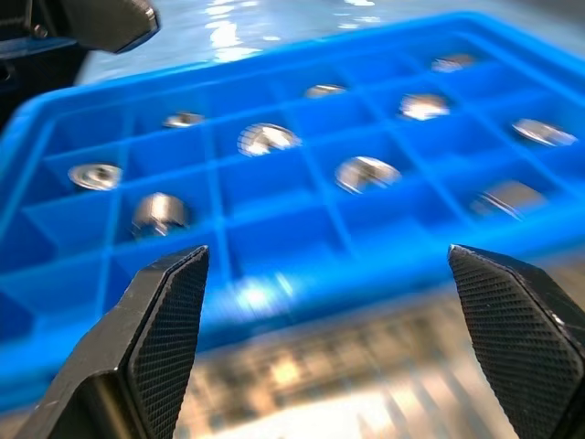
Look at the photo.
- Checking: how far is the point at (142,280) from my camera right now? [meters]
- That's 0.076 m.
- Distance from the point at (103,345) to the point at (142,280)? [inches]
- Close to 0.7 in.
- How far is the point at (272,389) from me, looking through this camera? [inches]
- Around 6.3 in.
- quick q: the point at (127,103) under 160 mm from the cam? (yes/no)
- no
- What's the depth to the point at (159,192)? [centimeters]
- Somewhere near 21.0 cm.
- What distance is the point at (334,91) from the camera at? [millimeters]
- Close to 268 mm.
